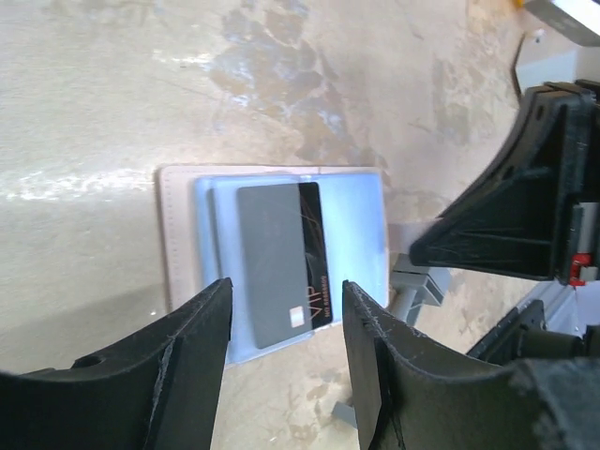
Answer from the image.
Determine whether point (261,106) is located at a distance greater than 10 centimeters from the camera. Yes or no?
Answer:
yes
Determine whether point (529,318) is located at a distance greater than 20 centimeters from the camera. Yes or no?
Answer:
yes
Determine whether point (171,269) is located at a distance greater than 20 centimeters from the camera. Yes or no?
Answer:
no
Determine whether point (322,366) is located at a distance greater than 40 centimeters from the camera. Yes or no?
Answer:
no
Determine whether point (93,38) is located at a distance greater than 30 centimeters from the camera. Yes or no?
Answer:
no
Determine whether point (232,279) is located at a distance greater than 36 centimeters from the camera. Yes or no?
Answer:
no
